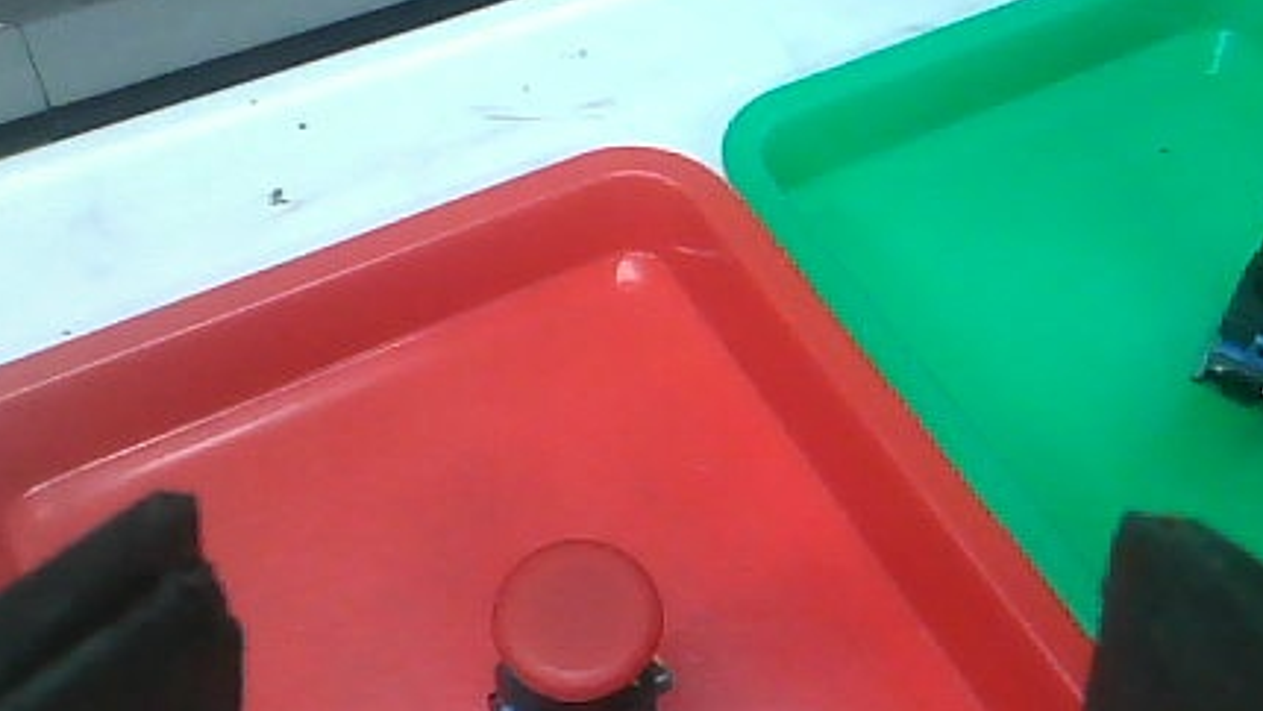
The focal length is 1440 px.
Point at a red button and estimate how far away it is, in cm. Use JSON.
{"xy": [574, 612], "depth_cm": 32.0}
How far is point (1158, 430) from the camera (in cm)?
45.0
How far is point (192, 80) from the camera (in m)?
0.543
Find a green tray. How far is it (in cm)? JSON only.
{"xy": [1017, 195], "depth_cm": 51.3}
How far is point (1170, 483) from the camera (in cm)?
43.7
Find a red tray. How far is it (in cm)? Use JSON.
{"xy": [574, 354], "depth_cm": 45.9}
